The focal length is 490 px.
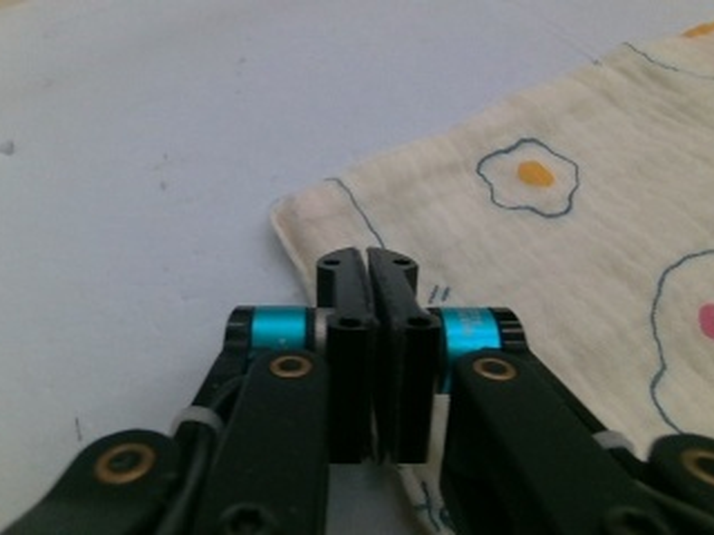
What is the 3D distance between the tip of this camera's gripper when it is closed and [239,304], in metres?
0.028

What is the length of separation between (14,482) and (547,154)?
0.506 ft

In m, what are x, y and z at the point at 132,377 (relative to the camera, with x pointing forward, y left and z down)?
(0.105, 0.051, 0.025)

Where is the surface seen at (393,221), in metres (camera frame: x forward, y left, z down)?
(0.114, -0.008, -0.011)

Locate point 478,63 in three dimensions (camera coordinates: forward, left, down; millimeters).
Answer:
(166, -40, -68)

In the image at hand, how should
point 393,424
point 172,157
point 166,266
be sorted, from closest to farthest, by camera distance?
point 393,424 < point 166,266 < point 172,157

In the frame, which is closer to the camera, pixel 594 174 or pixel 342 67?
pixel 594 174

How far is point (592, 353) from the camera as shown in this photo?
0.311 feet

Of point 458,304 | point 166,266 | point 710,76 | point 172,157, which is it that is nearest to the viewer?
point 458,304

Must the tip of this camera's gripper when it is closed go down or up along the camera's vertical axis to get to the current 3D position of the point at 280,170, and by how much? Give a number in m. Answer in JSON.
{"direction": "up", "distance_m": 0.036}

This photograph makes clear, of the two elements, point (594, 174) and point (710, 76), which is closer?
point (594, 174)

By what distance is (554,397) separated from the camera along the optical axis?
0.066 m

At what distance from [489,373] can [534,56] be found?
0.136m

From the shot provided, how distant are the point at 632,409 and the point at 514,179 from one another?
0.070 metres

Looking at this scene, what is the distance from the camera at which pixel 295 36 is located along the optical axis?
175mm

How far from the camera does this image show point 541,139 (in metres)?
0.146

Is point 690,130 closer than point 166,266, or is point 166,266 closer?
point 166,266

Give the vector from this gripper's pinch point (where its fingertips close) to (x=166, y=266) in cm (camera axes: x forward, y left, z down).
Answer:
(0.7, 4.9, -0.8)

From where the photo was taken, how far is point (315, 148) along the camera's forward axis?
0.473 ft

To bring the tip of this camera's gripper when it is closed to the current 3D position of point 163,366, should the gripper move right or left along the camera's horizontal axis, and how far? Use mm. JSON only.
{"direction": "left", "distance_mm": 43}

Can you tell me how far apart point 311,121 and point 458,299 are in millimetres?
80

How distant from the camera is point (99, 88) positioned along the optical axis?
16.0 cm

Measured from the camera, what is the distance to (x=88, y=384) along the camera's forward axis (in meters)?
0.104

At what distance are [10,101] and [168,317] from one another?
110mm

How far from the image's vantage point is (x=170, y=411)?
0.333 ft

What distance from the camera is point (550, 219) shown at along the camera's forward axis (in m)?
0.130
